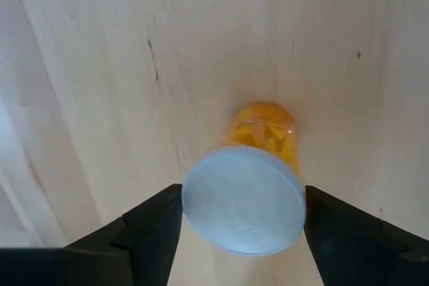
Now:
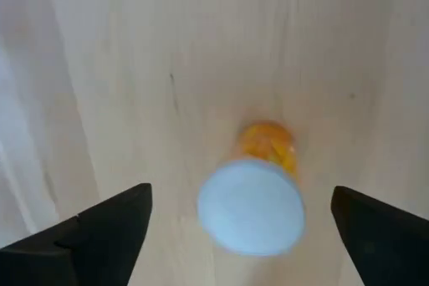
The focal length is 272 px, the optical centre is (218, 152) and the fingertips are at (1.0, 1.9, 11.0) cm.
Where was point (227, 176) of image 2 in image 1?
[217, 167]
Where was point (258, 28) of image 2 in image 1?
out of view
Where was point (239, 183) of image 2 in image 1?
[229, 175]
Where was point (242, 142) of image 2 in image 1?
[235, 125]
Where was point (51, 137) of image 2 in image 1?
[31, 123]
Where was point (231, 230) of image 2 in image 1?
[222, 228]
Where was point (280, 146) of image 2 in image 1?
[278, 129]
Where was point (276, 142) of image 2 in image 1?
[273, 124]
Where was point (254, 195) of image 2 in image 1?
[246, 186]
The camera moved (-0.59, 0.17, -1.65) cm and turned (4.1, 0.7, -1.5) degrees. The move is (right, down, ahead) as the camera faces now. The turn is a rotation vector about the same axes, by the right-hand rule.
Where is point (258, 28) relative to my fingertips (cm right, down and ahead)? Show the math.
Same point in image 1: out of view, so can't triangulate
Depth ≈ 14.2 cm
Right of the camera = (x - centre x) * depth / focal length = (258 - 218) * 14.2 / 272 = 2.1 cm
Down from the camera = (y - centre y) * depth / focal length = (28 - 152) * 14.2 / 272 = -6.5 cm
Offset = (right, down, depth) - fingertips = (2.1, -6.5, 14.2) - (1.0, 1.9, 11.0) = (1.1, -8.4, 3.2) cm
If I closed now, would that point be between the fingertips? no
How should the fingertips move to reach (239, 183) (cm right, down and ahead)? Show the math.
Same point in image 1: (229, 175)
Lens distortion: small
Without the rotation = (229, 175) rotated by (-4.1, -0.7, 1.5) degrees = (225, 195)
Parallax in x = 225 - 239 = -14 px
Pixels from centre = 225 - 218 = 7 px
Depth = (focal length * move right - pixels from centre * move ahead) / parallax = (272 * (-0.59) - 7 * (-1.65)) / (-14) = (-160.48 - (-11.55)) / (-14) = -148.93 / (-14) = 10.6 cm
Right of the camera = (x - centre x) * depth / focal length = (239 - 218) * 10.6 / 272 = 0.8 cm
Down from the camera = (y - centre y) * depth / focal length = (183 - 152) * 10.6 / 272 = 1.2 cm
Offset = (right, down, depth) - fingertips = (0.8, 1.2, 10.6) - (1.0, 1.9, 11.0) = (-0.2, -0.7, -0.4) cm
If I closed now, would that point be between the fingertips? yes
